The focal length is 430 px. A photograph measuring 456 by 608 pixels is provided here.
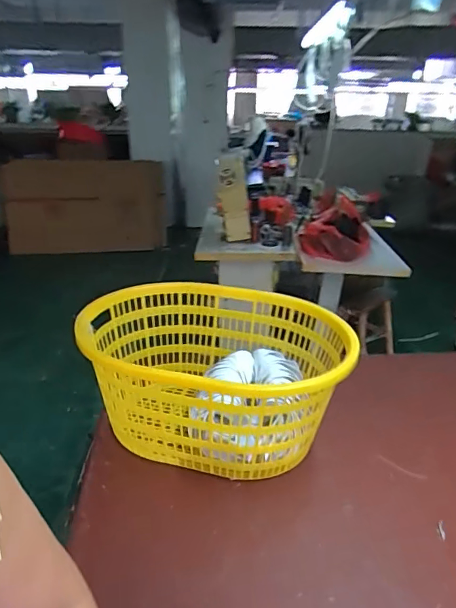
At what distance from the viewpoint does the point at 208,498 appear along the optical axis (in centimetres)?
86.7

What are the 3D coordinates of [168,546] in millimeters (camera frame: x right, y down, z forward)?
(-118, 478, 758)

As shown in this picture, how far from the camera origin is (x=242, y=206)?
2237 mm

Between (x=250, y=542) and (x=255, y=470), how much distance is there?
0.15m

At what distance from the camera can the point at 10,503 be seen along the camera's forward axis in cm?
27.2

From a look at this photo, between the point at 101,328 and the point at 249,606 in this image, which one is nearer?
the point at 249,606

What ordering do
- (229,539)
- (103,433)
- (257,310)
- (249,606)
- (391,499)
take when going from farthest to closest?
(257,310) > (103,433) > (391,499) > (229,539) > (249,606)

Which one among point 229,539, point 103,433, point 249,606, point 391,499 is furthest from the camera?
point 103,433

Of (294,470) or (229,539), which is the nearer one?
(229,539)

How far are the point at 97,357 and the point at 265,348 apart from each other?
0.49 metres

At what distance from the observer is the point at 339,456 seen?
3.234 ft

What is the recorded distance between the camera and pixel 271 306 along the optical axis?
113.5cm

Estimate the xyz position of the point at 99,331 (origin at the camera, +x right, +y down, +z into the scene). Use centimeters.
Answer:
(-32.1, 8.5, 105.0)

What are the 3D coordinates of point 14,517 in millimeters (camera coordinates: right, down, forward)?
(-149, 150, 270)

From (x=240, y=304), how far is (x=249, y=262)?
1.14 m

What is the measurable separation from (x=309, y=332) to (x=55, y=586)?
86.7 centimetres

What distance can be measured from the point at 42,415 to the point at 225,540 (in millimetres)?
1850

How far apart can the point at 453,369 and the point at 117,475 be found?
1029 millimetres

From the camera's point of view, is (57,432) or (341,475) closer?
(341,475)

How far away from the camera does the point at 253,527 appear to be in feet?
2.62

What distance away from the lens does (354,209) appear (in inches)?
95.99

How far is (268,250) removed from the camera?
2243 millimetres

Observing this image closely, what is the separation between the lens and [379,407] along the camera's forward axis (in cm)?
119.3
